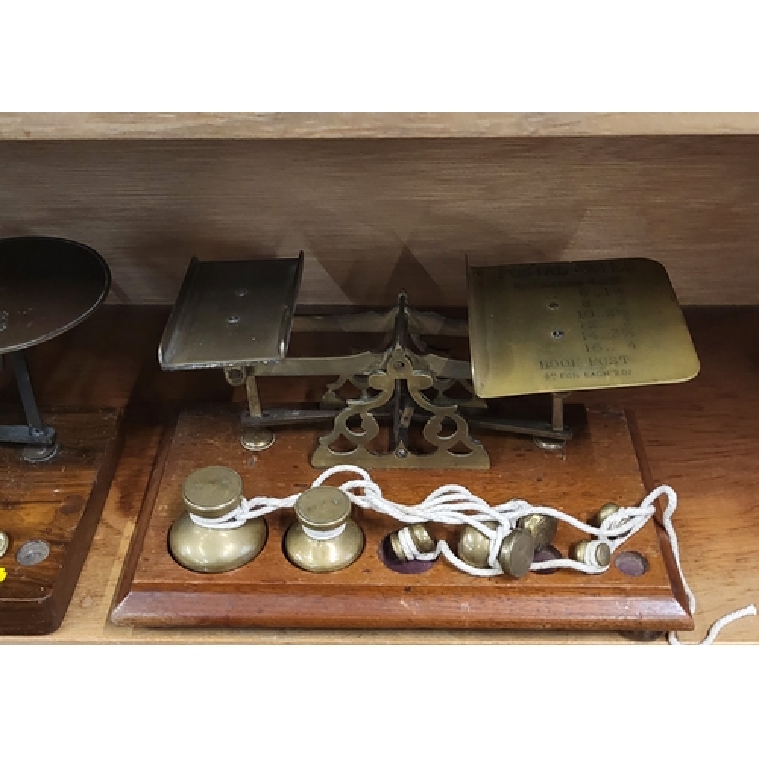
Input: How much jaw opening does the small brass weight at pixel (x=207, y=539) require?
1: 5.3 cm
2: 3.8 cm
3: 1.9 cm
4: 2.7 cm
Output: 2
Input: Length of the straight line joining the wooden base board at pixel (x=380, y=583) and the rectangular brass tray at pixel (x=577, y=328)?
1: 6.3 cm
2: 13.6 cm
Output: 2
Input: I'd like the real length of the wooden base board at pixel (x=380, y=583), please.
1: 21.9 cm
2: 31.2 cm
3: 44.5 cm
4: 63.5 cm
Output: 1
